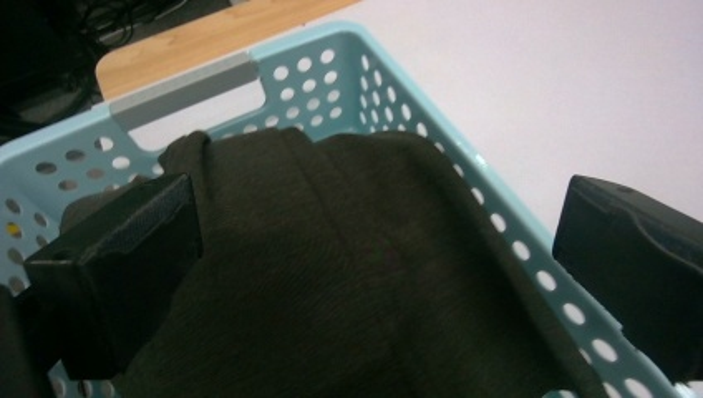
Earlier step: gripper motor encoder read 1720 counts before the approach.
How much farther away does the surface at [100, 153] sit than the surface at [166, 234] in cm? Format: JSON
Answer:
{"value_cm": 12.5}
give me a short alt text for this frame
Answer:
Dark cloth in a light blue basket
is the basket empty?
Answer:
No, there's dark fabric in it.
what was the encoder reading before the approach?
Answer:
1720 counts
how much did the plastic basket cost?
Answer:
Can't tell the basket's price from a photo.
